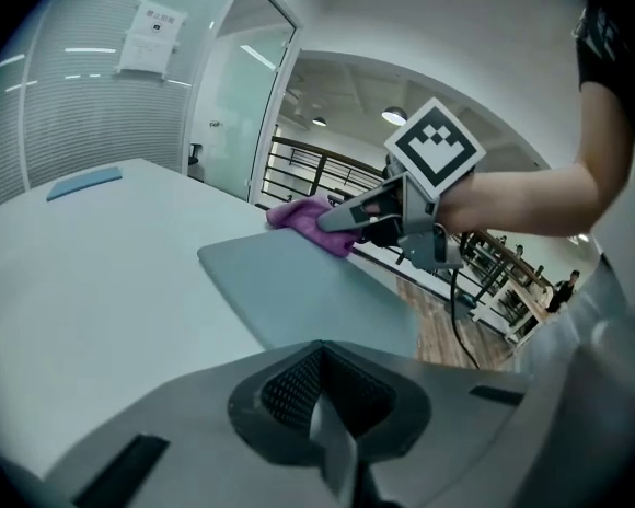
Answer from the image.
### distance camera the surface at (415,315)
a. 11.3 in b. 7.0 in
b. 7.0 in

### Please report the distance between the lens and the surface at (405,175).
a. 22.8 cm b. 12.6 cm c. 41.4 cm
b. 12.6 cm

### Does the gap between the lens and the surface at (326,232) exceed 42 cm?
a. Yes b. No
b. No

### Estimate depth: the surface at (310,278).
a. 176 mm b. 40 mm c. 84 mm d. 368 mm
a. 176 mm

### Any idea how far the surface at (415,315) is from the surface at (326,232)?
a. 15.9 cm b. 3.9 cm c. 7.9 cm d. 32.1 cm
a. 15.9 cm

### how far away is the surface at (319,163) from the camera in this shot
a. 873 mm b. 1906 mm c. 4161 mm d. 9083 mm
b. 1906 mm

